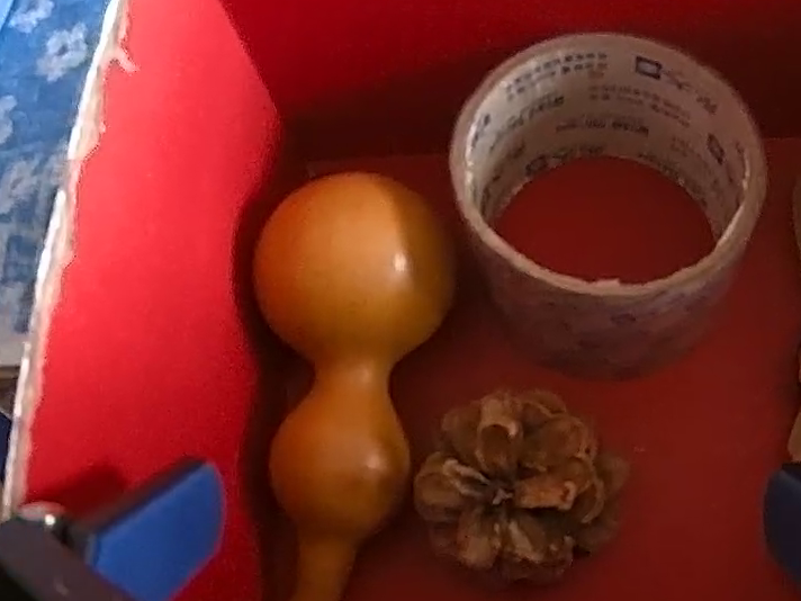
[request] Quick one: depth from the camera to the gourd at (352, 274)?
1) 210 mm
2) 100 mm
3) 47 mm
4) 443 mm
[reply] 1
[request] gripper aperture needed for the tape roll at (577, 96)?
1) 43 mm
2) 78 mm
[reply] 2
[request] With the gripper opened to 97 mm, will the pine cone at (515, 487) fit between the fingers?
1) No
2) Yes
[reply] 2
